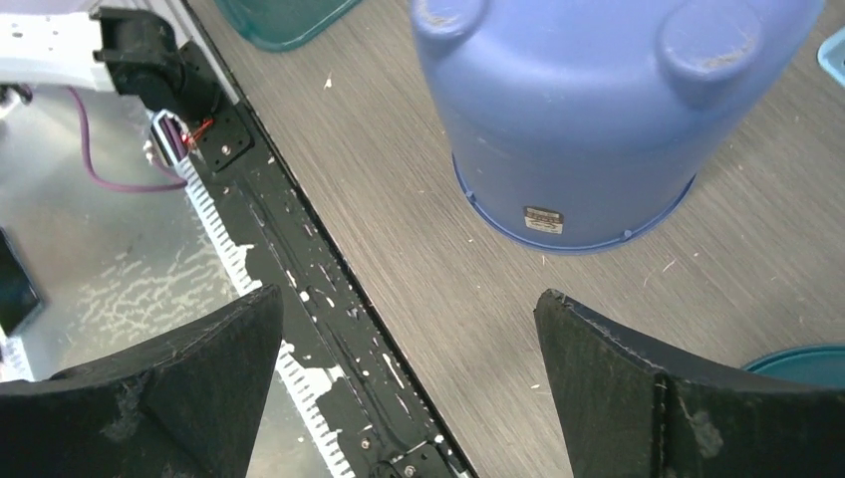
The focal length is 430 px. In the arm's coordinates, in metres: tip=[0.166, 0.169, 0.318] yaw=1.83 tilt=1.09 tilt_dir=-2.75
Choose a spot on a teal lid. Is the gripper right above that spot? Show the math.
Teal lid: pixel (811, 365)
Spot straight below the gripper: (486, 320)
Offset right in the image ≈ 0.271 m
Offset up in the image ≈ -0.040 m
Image right, in the arm's axes = (cos(yaw), sin(yaw)) = (cos(1.83), sin(1.83)) = (-0.256, 0.967)
Image up, in the arm's axes = (-sin(yaw), cos(yaw)) = (-0.967, -0.256)
Move = offset right · image right + offset up · image up = 0.271 · (-0.256, 0.967) + (-0.040) · (-0.967, -0.256) = (-0.031, 0.272) m
New position = tip + move = (0.166, 0.169) + (-0.031, 0.272) = (0.135, 0.441) m
Length of the move = √((-0.031)² + 0.272²) = 0.274 m
Lined up (within 0.02 m)? 0.274 ≥ 0.02, so no
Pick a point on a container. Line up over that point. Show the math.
Container: pixel (594, 92)
Spot straight below the gripper: (486, 320)
Offset right in the image ≈ 0.074 m
Offset up in the image ≈ 0.090 m
Image right, in the arm's axes = (cos(yaw), sin(yaw)) = (cos(1.83), sin(1.83)) = (-0.256, 0.967)
Image up, in the arm's axes = (-sin(yaw), cos(yaw)) = (-0.967, -0.256)
Move = offset right · image right + offset up · image up = 0.074 · (-0.256, 0.967) + 0.090 · (-0.967, -0.256) = (-0.106, 0.049) m
New position = tip + move = (0.166, 0.169) + (-0.106, 0.049) = (0.060, 0.218) m
Length of the move = √((-0.106)² + 0.049²) = 0.117 m
Already lined up (within 0.02 m)? 0.117 ≥ 0.02, so no
